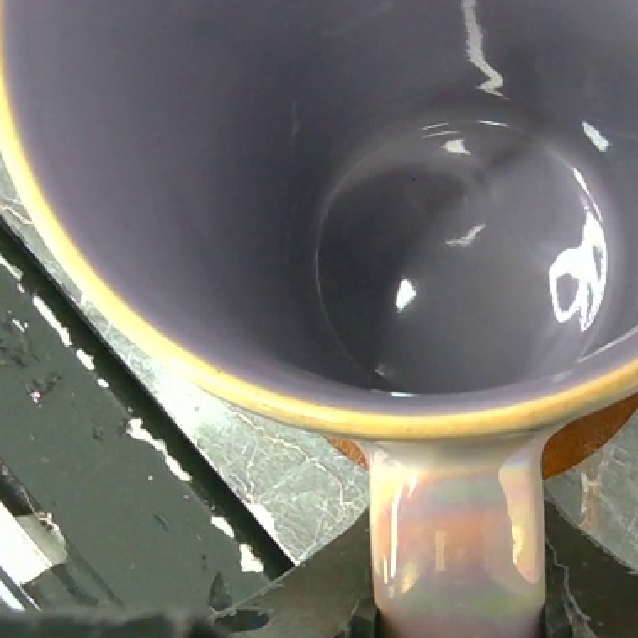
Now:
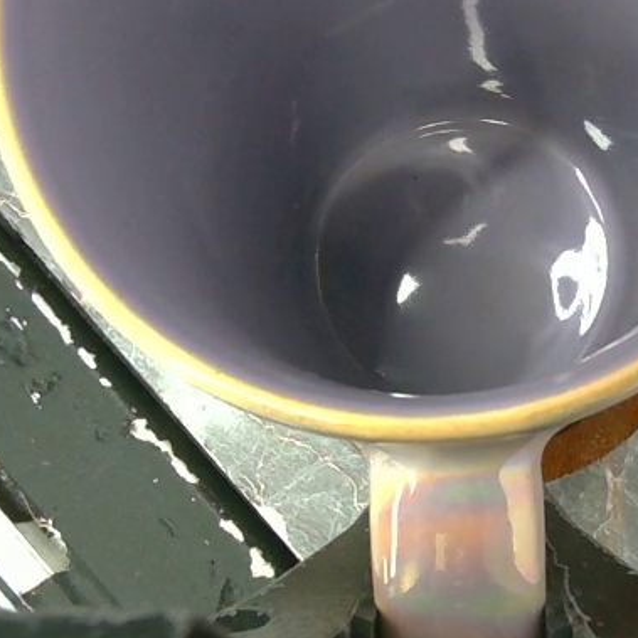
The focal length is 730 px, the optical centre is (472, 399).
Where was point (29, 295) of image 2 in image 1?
[30, 298]
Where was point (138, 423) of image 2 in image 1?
[134, 422]
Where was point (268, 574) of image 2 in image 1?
[257, 569]
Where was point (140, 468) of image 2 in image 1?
[135, 466]
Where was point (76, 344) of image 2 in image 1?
[75, 346]
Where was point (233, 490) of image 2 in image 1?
[224, 488]
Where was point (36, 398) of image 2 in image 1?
[36, 397]
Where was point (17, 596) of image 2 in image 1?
[17, 587]
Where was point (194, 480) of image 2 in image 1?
[187, 478]
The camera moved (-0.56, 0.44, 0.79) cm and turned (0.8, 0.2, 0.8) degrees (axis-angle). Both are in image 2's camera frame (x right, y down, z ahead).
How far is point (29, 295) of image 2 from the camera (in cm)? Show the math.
In image 1: (30, 298)
Lens distortion: small
Corrected for the turn = (30, 298) rotated by (-0.8, -0.2, -0.8) degrees = (26, 314)
Parallax in y = 314 - 295 = 19 px
Pixels from centre = 314 - 399 = -85 px
Depth = (focal length · move down - pixels from centre · move ahead) / parallax = (730 · 0.44 - (-85) · 0.79) / 19 = (321.2 - (-67.15)) / 19 = 388.35 / 19 = 20.4 cm
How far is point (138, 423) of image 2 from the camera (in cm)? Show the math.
In image 1: (134, 422)
Lens distortion: small
Corrected for the turn = (134, 422) rotated by (-0.8, -0.2, -0.8) degrees = (131, 437)
Parallax in y = 437 - 423 = 14 px
Pixels from centre = 437 - 399 = 38 px
Depth = (focal length · move down - pixels from centre · move ahead) / parallax = (730 · 0.44 - 38 · 0.79) / 14 = (321.2 - 30.02) / 14 = 291.18 / 14 = 20.8 cm
